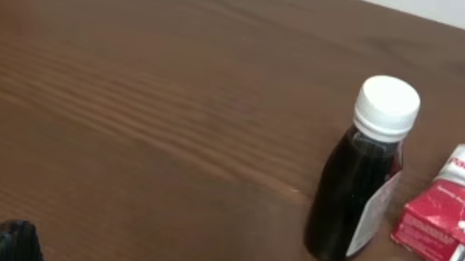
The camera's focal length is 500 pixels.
Should a rope on the white cap at (x=385, y=110) be pulled rightwards to centre it in the frame?
no
Would the white cap at (x=385, y=110) be on the right or left hand side of a person looking over the camera's shoulder?
right
